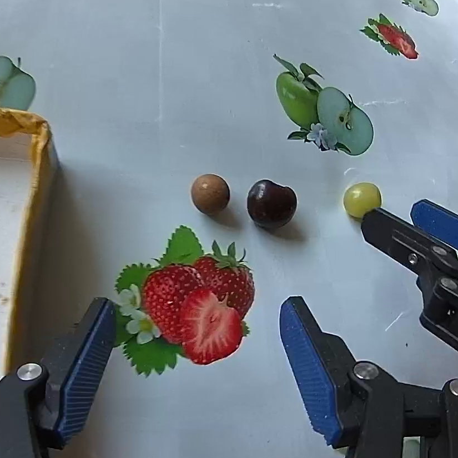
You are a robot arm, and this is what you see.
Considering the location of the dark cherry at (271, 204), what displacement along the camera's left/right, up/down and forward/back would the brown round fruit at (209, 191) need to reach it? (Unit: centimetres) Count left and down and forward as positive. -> -3.4, 0.7, 0.3
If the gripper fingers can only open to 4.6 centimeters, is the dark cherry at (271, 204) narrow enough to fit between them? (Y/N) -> Y
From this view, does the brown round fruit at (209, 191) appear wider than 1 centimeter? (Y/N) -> Y
